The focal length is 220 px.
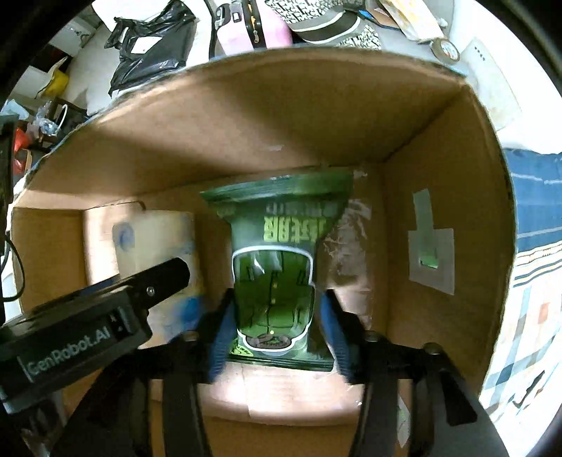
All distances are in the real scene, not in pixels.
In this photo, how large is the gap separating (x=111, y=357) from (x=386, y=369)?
3.80 inches

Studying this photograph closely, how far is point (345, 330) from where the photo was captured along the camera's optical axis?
81 millimetres

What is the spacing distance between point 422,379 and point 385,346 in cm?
2.2

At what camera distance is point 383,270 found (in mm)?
150

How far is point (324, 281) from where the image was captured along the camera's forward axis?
0.514 ft

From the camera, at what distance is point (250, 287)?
4.22 inches

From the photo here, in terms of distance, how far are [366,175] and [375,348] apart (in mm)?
126

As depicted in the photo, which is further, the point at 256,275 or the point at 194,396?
the point at 256,275

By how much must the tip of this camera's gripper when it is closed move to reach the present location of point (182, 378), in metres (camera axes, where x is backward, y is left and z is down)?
(0.077, 0.030, 0.007)

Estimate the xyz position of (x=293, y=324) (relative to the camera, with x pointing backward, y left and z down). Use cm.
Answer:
(-10.6, -0.9, 4.4)

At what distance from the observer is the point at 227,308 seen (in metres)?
0.100

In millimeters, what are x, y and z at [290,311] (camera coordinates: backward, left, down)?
(-104, -8, 36)

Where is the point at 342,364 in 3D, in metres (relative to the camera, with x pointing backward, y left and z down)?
(-0.072, -0.026, 0.049)

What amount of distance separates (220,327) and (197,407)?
0.042m

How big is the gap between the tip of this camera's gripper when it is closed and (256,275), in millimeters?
31

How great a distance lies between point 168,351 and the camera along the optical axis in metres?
0.068

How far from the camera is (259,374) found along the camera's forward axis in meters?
0.168

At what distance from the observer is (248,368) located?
0.169 meters

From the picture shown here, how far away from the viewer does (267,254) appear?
105 mm

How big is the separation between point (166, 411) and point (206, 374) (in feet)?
0.070

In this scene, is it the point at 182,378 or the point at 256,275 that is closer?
the point at 182,378

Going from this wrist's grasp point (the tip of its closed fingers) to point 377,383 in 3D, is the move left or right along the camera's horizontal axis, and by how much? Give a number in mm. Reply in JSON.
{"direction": "right", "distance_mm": 30}

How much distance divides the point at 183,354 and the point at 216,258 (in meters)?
0.106
